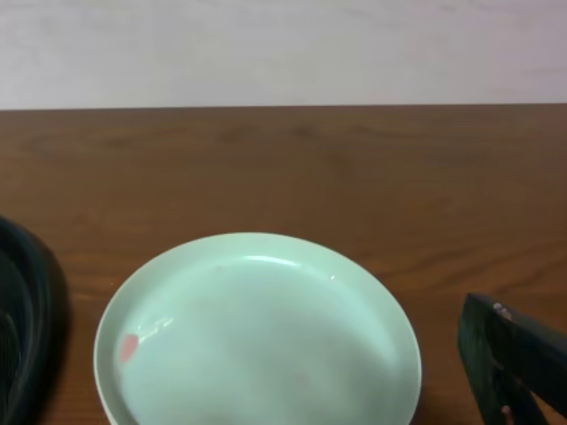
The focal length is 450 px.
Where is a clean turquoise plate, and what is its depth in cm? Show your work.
Position in the image: (253, 333)
Opposite edges: (98, 329), (412, 329)
Size in pixels = 412 − 98 = 314 px
Real size ≈ 19.2 cm
Distance from the camera = focal length × real size / size in pixels = 450 × 19.2 / 314 = 27.5 cm
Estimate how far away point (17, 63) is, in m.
0.584
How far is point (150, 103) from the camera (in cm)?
62.3
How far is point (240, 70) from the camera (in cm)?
60.2
